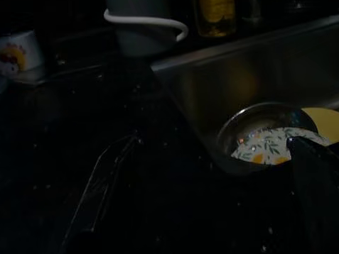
deeper of the surface at [199, 83] and the yellow plate near [330, 123]: The surface at [199, 83]
lens-to-surface at [229, 29] distance: 23 in
the surface at [223, 122] depth from viewpoint: 24 in
